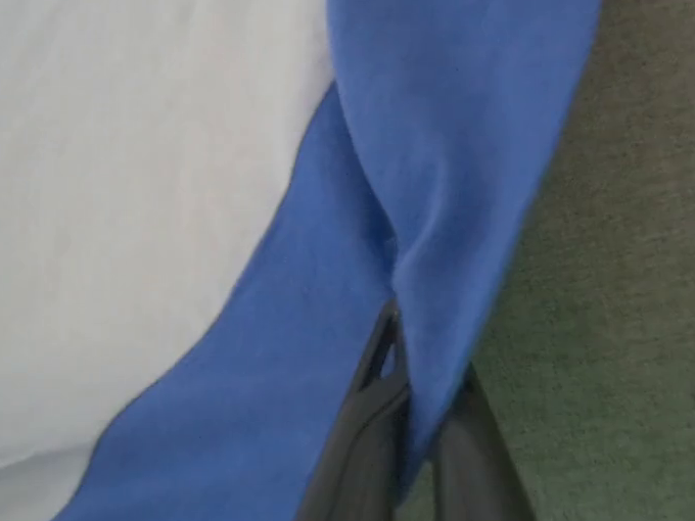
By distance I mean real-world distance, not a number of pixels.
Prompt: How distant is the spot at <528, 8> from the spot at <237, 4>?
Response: They're about 3.3 inches apart.

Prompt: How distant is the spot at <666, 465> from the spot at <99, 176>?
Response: They're about 6.1 inches apart.

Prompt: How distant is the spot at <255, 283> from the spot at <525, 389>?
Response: They're about 2.6 inches apart.

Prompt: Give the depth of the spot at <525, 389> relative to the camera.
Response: 4.0 inches or so.

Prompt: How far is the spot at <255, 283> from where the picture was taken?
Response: That's 4.7 inches.

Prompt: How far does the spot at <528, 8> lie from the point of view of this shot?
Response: 4.0 inches, roughly.

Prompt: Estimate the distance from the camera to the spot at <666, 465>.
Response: Roughly 3.5 inches.

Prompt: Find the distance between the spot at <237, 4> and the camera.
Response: Close to 5.6 inches.

